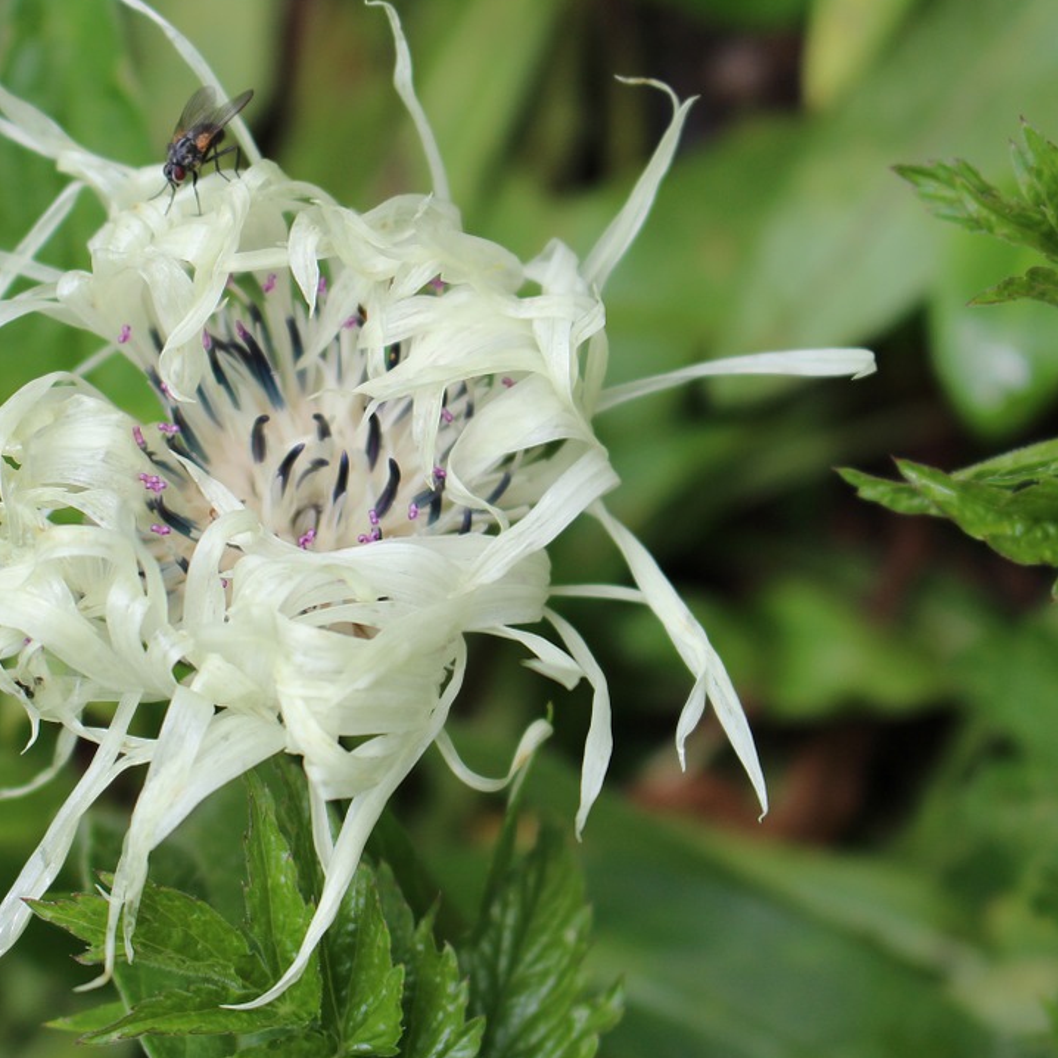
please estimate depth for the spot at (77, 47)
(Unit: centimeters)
18 cm
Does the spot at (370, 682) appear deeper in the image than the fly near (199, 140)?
no
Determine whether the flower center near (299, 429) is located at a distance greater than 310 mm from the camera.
no
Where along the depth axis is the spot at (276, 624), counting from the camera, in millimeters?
134 mm
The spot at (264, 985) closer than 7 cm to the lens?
no
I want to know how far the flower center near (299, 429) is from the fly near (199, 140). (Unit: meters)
0.02 m
